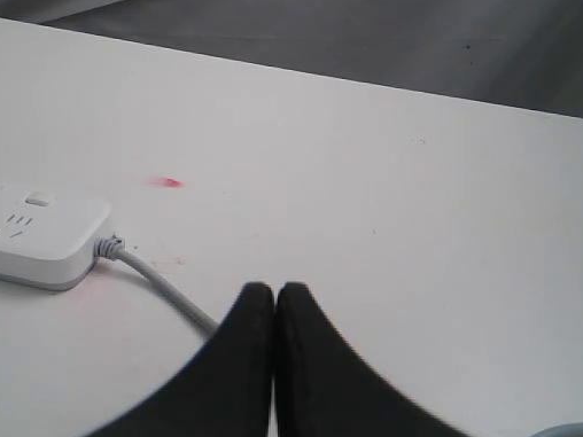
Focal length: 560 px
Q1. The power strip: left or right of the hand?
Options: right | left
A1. left

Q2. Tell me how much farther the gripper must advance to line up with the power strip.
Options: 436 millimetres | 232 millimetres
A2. 232 millimetres

